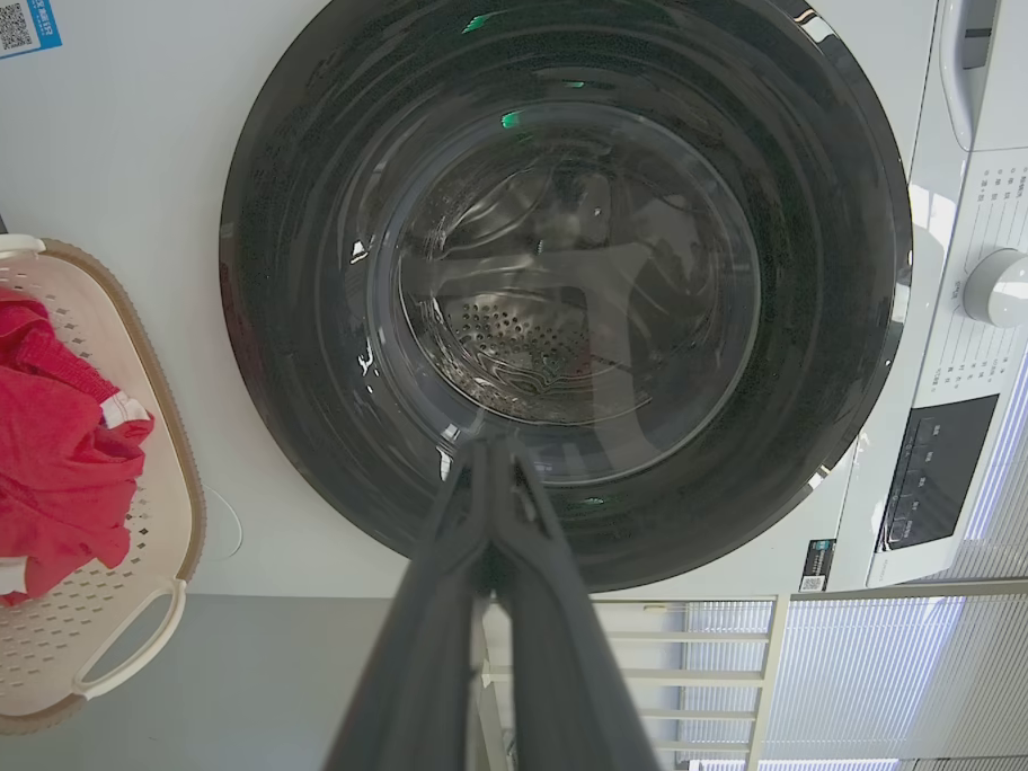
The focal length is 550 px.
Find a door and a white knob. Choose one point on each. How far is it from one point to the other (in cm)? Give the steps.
Door: pixel (564, 266), depth ≈ 40.9 cm
White knob: pixel (1009, 286), depth ≈ 33.7 cm
Gap in the image plane ≈ 27.6 cm
Depth gap = 40.9 − 33.7 = 7.2 cm
Distance = √(gap in the image plane² + depth gap²) = √(27.6² + 7.2²) = 28.5 cm
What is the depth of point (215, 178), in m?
0.37
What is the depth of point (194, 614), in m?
0.62
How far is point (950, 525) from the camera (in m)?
0.44
